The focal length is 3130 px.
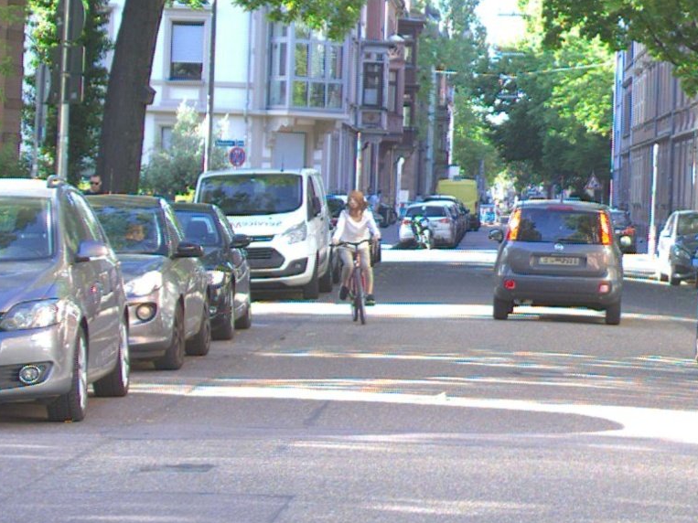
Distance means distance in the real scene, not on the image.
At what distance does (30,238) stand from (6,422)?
3.17 meters

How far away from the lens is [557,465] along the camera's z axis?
1738 centimetres

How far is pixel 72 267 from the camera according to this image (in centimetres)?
2007

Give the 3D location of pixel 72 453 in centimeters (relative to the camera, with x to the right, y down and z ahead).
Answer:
(-152, 106, 1743)

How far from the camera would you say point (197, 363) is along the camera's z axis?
26.4 meters

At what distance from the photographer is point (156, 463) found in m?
17.0

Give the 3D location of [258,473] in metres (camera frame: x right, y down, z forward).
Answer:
(-0.47, 1.09, 16.28)

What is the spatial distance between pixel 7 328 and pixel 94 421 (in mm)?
834

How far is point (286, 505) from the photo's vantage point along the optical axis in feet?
48.8

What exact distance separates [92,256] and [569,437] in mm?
3382

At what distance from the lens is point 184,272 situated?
26.3m

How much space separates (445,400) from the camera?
22.7 meters

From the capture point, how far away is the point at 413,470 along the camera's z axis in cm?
1667

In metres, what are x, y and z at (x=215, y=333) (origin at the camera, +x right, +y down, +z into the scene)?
(-1.20, 0.64, 28.40)

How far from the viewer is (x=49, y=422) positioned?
65.4 feet
